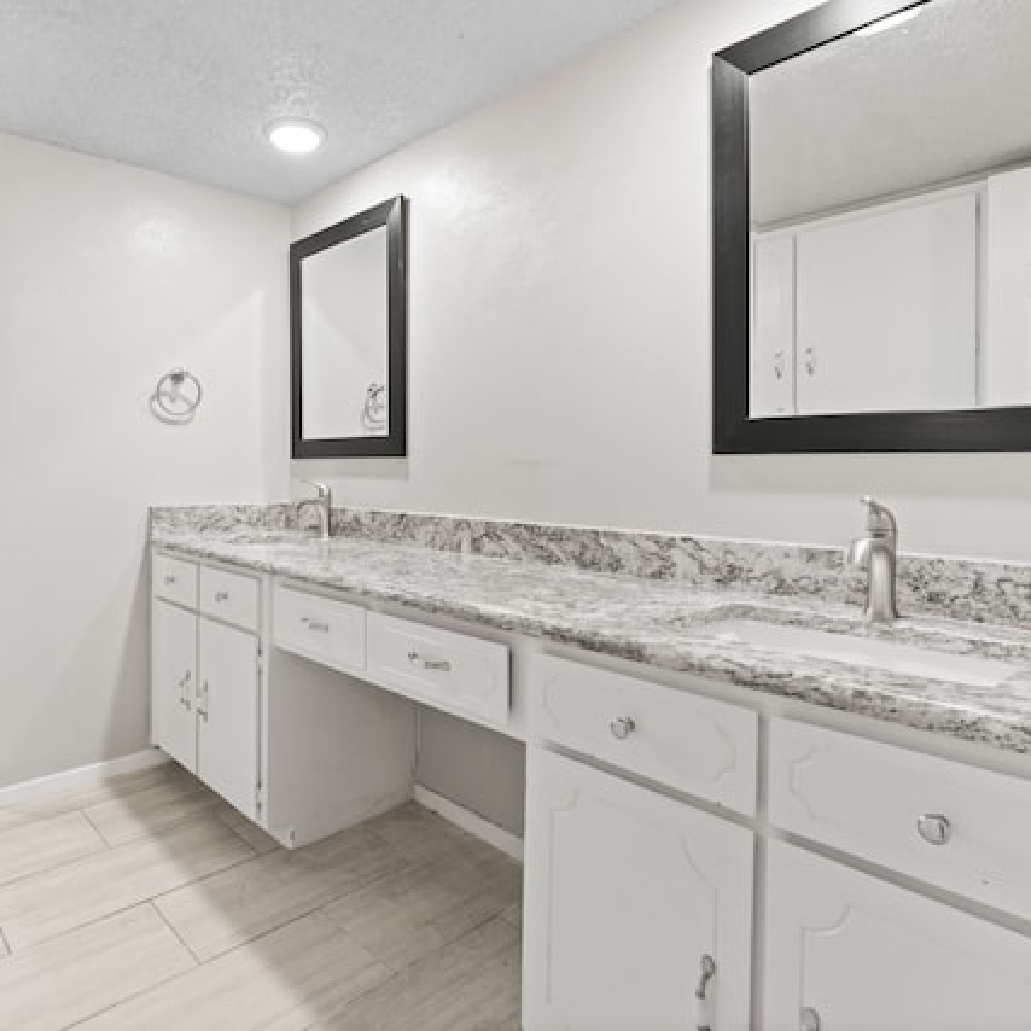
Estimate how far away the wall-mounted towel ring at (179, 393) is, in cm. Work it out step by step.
Endpoints: (176, 368), (176, 425)
Actual size ≈ 20.7 cm
Apparent size = 425 - 368 = 57 px
Focal length ≈ 740 px
Distance = focal length · actual size / apparent size = 740 · 20.7 / 57 = 268.7 cm
